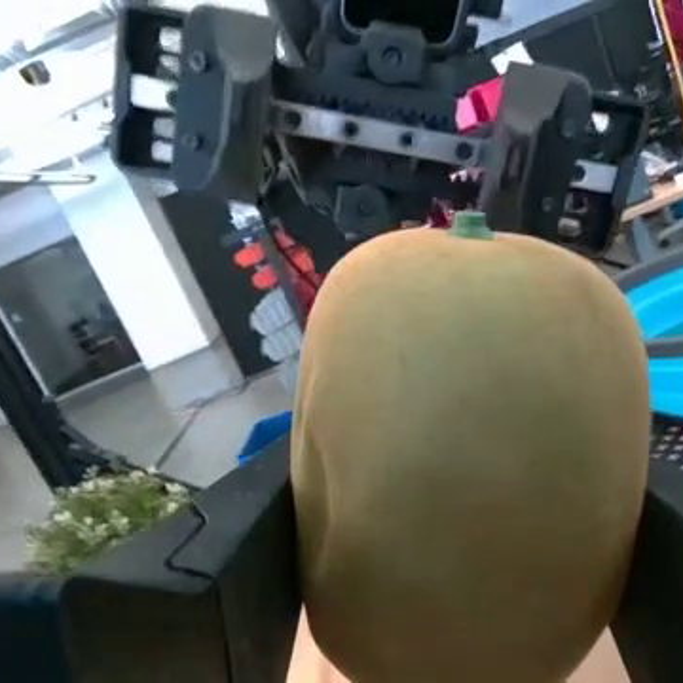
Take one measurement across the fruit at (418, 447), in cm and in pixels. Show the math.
Real size: about 4.3 cm
Opposite edges: (293, 447), (647, 447)
Apparent size = 647 - 293 = 354 px
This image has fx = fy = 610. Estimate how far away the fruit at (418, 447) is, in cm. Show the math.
Depth = focal length * real size / apparent size = 610 * 4.3 / 354 = 7.4 cm
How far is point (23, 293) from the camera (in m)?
4.766
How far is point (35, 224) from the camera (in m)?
4.672
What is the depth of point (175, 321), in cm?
490.0
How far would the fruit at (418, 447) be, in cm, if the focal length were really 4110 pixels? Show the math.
Depth = focal length * real size / apparent size = 4110 * 4.3 / 354 = 49.9 cm
